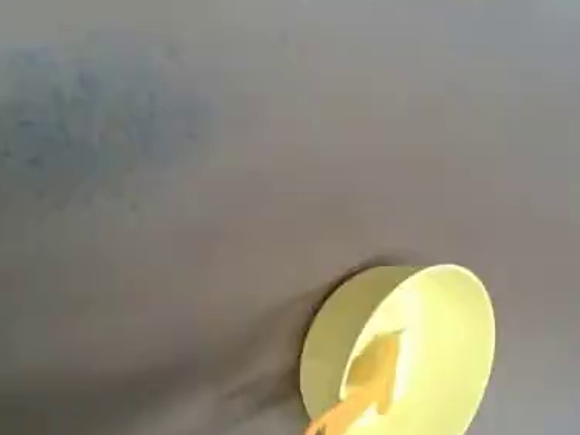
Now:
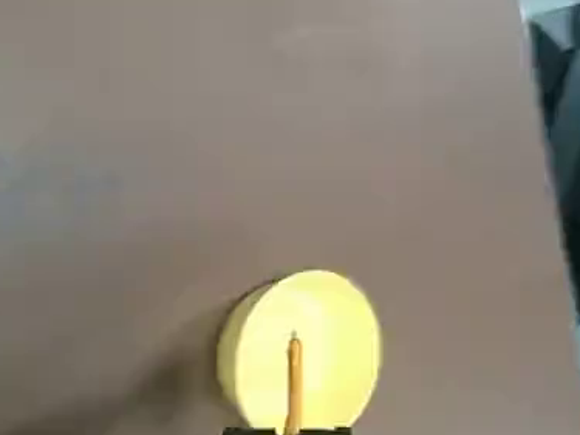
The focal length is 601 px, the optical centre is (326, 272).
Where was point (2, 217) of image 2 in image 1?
[50, 148]
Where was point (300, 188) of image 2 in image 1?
[427, 141]
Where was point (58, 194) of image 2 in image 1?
[132, 119]
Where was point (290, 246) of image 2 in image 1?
[404, 217]
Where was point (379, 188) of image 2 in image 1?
[507, 149]
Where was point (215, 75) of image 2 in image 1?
out of view
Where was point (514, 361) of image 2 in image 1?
out of view
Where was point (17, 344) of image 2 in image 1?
[58, 338]
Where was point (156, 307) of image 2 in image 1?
[243, 290]
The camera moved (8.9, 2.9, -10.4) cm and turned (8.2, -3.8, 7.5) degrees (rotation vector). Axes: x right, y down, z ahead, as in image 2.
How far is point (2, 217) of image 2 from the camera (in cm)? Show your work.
Same point in image 1: (50, 148)
Lens distortion: small
Without the rotation = (50, 148) rotated by (-8.2, 3.8, -7.5) degrees = (93, 270)
Disparity in x = 93 - 2 = 91 px
Pixels from centre = 93 - 326 = -233 px
Depth = (focal length * move right - pixels from centre * move ahead) / disparity = (601 * 8.9 - (-233) * (-10.4)) / 91 = (5348.9 - 2423.2) / 91 = 2925.7 / 91 = 32.2 cm
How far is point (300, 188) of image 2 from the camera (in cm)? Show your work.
Same point in image 1: (427, 141)
Lens distortion: small
Without the rotation = (427, 141) rotated by (-8.2, 3.8, -7.5) degrees = (453, 213)
Disparity in x = 453 - 300 = 153 px
Pixels from centre = 453 - 326 = 127 px
Depth = (focal length * move right - pixels from centre * move ahead) / disparity = (601 * 8.9 - 127 * (-10.4)) / 153 = (5348.9 - (-1320.8)) / 153 = 6669.7 / 153 = 43.6 cm
